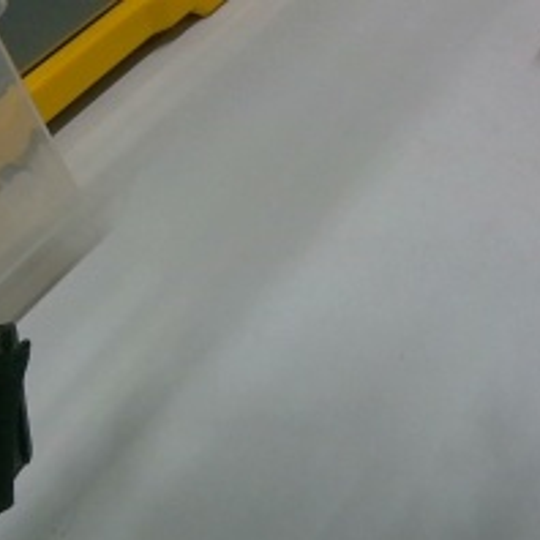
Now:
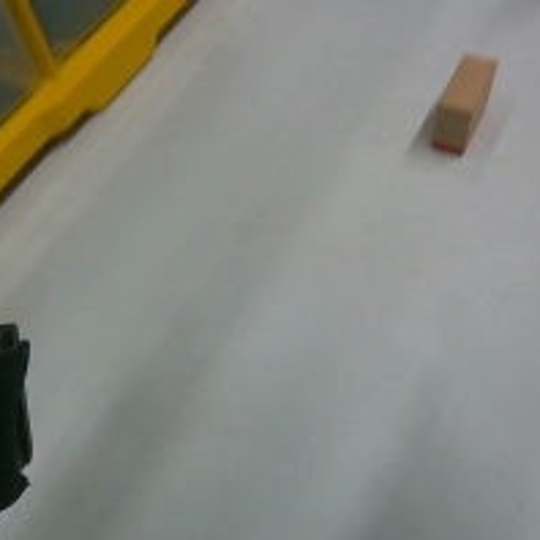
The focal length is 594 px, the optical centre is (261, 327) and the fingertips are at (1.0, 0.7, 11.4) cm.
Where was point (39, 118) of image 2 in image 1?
[145, 8]
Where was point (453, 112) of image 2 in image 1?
out of view
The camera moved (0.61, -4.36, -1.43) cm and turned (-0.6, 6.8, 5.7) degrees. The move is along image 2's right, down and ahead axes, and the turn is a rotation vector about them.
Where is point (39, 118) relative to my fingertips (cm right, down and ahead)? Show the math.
In image 1: (145, 8)
Lens distortion: small
With the camera's turn undone = (145, 8) rotated by (0.6, -6.8, -5.7) degrees = (36, 6)
Disparity in y = 6 - 118 = -112 px
Pixels from centre = 6 - 327 = -321 px
Depth = (focal length * move down - pixels from centre * move ahead) / disparity = (594 * (-4.36) - (-321) * (-1.43)) / (-112) = (-2589.84 - 459.03) / (-112) = -3048.87 / (-112) = 27.2 cm
Right of the camera = (x - centre x) * depth / focal length = (39 - 261) * 27.2 / 594 = -10.2 cm
Down from the camera = (y - centre y) * depth / focal length = (118 - 327) * 27.2 / 594 = -9.6 cm
Offset = (right, down, depth) - fingertips = (-10.2, -9.6, 27.2) - (1.0, 0.7, 11.4) = (-11.2, -10.3, 15.8) cm
Is that point where the fingertips would close? no
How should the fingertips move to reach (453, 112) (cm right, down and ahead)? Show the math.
In image 1: out of view, so can't triangulate
Depth ~ 24.2 cm
Right of the camera = (x - centre x) * depth / focal length = (453 - 261) * 24.2 / 594 = 7.8 cm
Down from the camera = (y - centre y) * depth / focal length = (112 - 327) * 24.2 / 594 = -8.8 cm
Offset = (right, down, depth) - fingertips = (7.8, -8.8, 24.2) - (1.0, 0.7, 11.4) = (6.8, -9.5, 12.8) cm
Is that point where the fingertips would close? no
